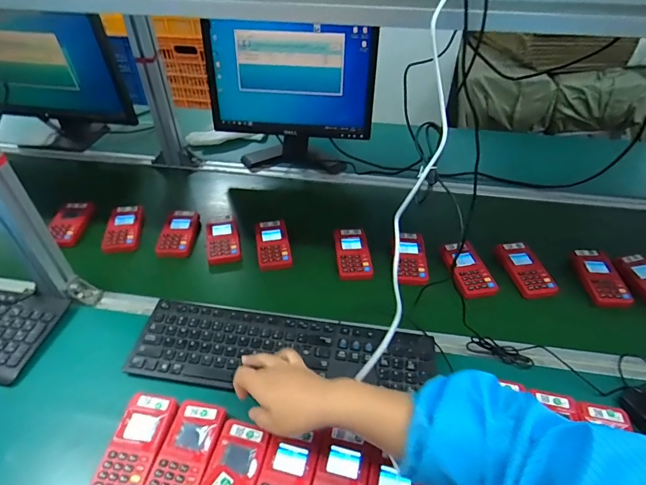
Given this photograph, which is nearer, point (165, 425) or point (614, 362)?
point (165, 425)

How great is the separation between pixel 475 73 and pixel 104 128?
1163 mm

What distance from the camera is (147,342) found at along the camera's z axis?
59.3 cm

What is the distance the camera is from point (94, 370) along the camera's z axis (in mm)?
577

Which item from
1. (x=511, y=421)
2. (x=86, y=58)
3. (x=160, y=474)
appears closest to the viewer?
(x=511, y=421)

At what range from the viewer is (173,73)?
5.714ft

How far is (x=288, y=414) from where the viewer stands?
0.425 m

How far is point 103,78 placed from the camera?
911 mm

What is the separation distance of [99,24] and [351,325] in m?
0.817

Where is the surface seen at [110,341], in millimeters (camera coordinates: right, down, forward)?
(-321, 150, 610)

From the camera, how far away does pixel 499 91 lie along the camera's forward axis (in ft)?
4.432

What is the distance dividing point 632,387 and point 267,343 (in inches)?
19.55

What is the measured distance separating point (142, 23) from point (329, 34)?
36.7 cm

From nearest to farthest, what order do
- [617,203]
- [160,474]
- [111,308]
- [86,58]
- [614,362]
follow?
1. [160,474]
2. [614,362]
3. [111,308]
4. [617,203]
5. [86,58]

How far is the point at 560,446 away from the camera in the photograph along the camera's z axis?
31.0cm

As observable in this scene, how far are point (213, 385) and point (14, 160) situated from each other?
79.2cm

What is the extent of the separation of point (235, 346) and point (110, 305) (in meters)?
0.246

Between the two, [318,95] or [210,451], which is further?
[318,95]

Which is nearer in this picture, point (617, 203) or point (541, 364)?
point (541, 364)

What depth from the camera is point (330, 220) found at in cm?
96.0

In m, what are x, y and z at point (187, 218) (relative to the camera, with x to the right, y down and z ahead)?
(-0.275, -0.048, 0.816)

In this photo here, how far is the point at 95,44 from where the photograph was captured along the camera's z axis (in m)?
0.866

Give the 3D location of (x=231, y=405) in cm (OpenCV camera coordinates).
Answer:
(-12.1, 21.4, 52.8)
